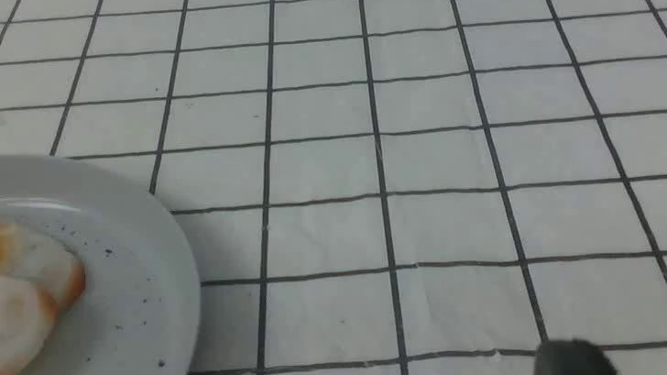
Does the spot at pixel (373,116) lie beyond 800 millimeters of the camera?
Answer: no
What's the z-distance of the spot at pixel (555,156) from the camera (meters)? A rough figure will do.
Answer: about 0.34 meters
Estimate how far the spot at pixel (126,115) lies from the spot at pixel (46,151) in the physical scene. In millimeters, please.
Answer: about 39 millimeters
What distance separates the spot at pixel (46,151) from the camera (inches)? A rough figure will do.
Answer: about 14 inches
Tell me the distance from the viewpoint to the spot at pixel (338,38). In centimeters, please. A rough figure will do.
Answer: about 41 centimeters
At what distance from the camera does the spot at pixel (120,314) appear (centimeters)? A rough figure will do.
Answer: about 29 centimeters
